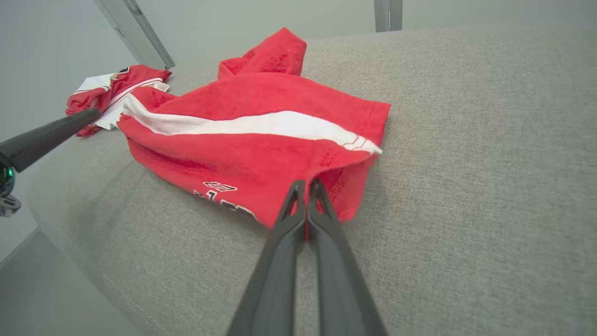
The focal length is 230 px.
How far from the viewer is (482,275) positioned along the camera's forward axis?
0.12 metres

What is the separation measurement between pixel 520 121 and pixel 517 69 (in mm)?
77

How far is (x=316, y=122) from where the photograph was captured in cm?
16.0

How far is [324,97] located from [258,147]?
70mm

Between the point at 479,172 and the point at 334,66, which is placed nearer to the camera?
the point at 479,172

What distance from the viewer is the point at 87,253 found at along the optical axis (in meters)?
0.24

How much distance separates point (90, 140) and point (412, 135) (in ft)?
1.68

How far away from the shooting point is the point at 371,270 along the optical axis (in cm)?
13.5

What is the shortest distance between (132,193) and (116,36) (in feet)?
3.33

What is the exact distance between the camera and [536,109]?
0.17 metres

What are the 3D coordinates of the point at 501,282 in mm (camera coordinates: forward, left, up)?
(113, -103, -59)

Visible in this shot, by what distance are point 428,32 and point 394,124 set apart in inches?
8.22

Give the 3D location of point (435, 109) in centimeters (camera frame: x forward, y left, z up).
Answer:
(19.5, -11.7, 4.9)

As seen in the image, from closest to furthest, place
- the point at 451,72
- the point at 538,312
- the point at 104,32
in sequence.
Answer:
the point at 538,312 → the point at 451,72 → the point at 104,32

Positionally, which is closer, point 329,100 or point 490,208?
point 490,208

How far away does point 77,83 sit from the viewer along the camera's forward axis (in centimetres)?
82.7

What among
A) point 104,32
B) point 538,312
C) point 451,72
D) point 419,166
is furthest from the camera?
point 104,32

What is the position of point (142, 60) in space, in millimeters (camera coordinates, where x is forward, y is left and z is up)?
(1013, 695, 475)

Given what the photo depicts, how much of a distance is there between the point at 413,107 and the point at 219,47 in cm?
94.3

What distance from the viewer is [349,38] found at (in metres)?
0.38

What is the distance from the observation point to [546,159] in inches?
5.59

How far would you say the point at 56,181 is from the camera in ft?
1.18

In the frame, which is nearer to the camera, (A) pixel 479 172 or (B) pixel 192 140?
(A) pixel 479 172
